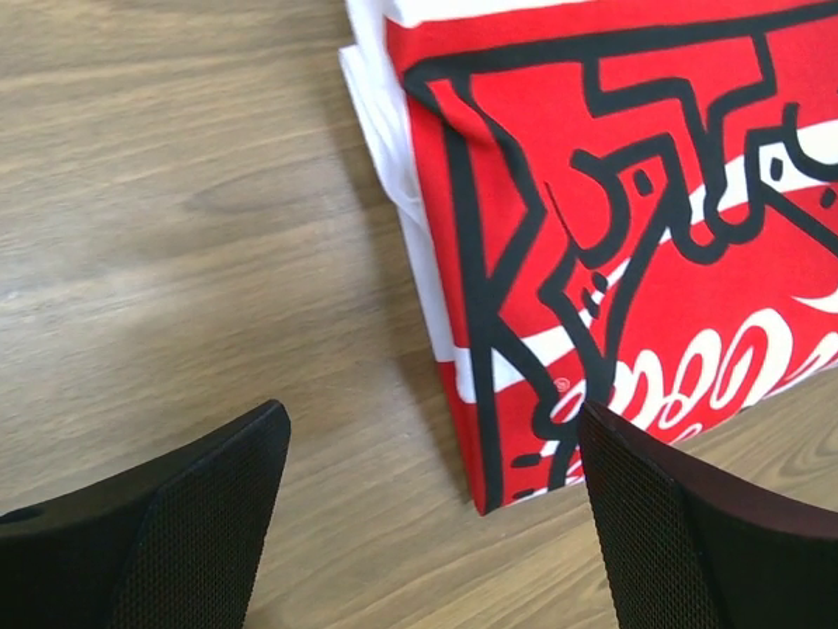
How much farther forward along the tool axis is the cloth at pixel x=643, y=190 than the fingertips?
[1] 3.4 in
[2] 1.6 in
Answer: 1
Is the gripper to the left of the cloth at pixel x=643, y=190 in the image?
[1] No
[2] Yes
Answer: 2
